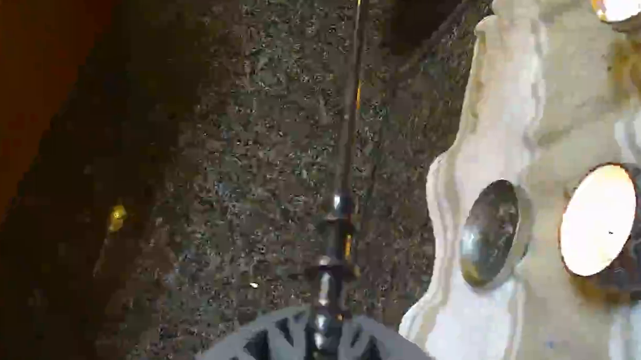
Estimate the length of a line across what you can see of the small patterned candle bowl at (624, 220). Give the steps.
Physical size ~ 5.8 cm
Opposite edges: (610, 290), (637, 166)
Apparent size = sqrt((637 - 610)**2 + (290 - 166)**2) = 127 px
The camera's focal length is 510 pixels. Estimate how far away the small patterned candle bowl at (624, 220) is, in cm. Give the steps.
Distance from the camera = focal length * physical size / apparent size = 510 * 5.8 / 127 = 23.3 cm
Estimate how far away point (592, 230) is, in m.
0.24
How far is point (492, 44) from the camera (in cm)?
49.3
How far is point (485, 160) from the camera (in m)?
0.43
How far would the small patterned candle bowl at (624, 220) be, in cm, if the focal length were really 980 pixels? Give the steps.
Distance from the camera = focal length * physical size / apparent size = 980 * 5.8 / 127 = 44.8 cm
